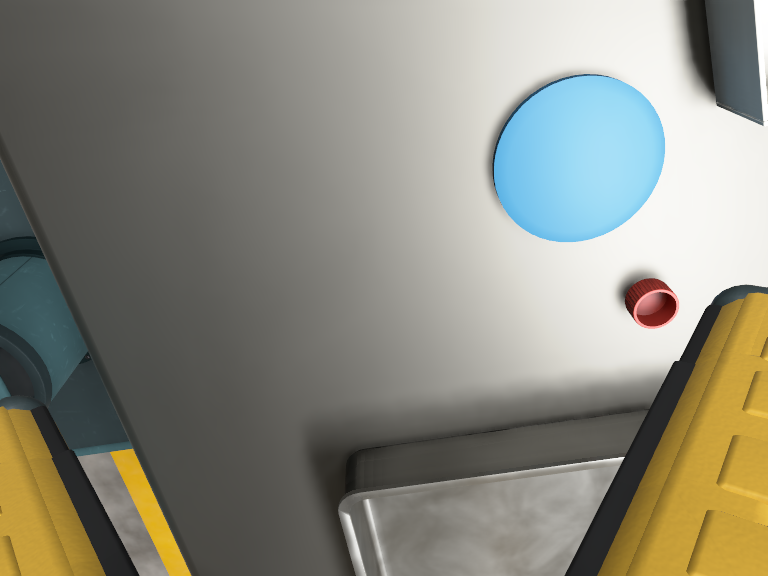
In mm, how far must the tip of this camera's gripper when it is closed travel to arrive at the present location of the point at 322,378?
376

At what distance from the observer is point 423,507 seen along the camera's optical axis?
1.790ft

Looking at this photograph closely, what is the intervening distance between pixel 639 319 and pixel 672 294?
0.03 m

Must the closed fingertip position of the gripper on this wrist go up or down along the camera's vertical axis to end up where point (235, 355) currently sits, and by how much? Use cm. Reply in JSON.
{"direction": "down", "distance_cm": 2.8}

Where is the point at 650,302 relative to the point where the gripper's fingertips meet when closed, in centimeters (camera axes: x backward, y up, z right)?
(-34.1, 1.2, 19.3)

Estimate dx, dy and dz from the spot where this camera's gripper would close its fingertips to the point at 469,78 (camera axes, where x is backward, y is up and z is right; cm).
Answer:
(-26.9, 15.0, 5.3)

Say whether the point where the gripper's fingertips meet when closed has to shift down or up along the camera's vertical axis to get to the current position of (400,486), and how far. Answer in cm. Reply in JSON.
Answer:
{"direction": "down", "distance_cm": 12.3}

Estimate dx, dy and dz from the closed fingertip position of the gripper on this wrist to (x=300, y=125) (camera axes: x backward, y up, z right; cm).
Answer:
(-28.1, 12.4, -5.1)

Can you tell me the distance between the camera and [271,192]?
0.42m

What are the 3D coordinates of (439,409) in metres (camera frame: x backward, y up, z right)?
(-0.502, -0.096, 0.044)

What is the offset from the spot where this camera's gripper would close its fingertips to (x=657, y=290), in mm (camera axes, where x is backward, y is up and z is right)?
(-318, 21, 188)

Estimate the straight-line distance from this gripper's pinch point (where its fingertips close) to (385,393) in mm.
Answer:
383

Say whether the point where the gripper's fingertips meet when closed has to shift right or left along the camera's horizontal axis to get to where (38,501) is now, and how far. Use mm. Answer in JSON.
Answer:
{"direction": "left", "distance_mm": 45}

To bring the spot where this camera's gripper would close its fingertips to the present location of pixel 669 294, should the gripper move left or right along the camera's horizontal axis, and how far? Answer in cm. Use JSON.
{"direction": "right", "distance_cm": 20.3}

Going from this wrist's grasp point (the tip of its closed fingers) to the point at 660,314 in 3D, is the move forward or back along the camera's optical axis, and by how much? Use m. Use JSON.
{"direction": "forward", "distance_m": 0.340}

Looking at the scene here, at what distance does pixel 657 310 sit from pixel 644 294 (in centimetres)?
3.3

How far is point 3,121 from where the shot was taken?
1.292ft

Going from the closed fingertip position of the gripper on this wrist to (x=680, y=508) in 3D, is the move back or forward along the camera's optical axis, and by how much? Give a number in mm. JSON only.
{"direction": "back", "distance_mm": 50}

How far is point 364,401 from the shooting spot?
1.632ft

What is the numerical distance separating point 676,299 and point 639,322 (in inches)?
1.13
